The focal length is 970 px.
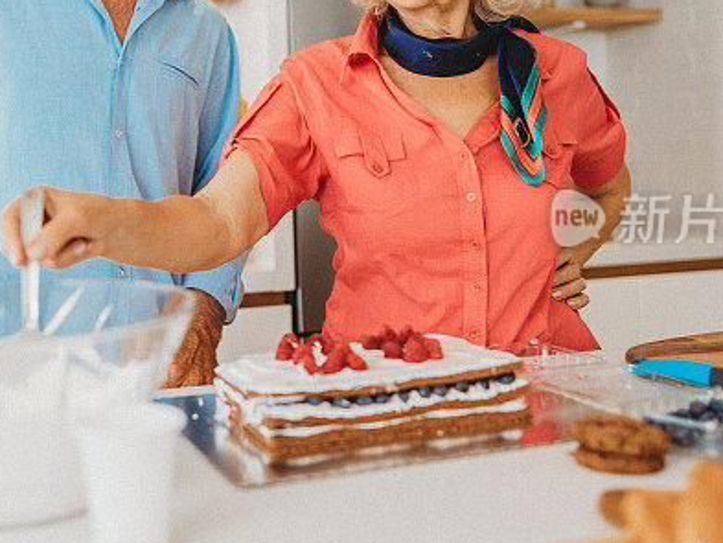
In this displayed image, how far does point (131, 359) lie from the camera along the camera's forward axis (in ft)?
2.56

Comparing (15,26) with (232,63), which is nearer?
(15,26)

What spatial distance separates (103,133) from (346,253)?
19.8 inches

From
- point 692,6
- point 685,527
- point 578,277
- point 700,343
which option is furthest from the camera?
point 692,6

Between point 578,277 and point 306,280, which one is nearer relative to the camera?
point 578,277

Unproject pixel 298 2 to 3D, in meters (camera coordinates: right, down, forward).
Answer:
(-0.19, -0.81, 2.87)

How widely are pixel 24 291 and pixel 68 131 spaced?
781 mm

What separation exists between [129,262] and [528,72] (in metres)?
0.75

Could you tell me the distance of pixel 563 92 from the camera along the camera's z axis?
5.54 feet

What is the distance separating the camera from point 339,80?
153cm

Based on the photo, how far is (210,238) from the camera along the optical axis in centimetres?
131

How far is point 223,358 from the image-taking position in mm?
2726

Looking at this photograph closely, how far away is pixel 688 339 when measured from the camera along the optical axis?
1.43m

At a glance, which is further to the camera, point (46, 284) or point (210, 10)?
point (210, 10)

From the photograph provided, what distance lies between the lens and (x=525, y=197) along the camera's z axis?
155cm

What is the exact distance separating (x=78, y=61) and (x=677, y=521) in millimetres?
1344

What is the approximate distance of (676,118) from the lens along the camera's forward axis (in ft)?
12.2

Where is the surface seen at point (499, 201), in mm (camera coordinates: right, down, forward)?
(208, -109, 1534)

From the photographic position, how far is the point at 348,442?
0.97 meters

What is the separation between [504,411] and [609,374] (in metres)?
0.29

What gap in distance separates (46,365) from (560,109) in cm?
117

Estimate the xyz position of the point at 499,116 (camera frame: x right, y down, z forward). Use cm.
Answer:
(21, -24, 155)

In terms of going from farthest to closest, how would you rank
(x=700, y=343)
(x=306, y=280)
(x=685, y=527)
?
1. (x=306, y=280)
2. (x=700, y=343)
3. (x=685, y=527)
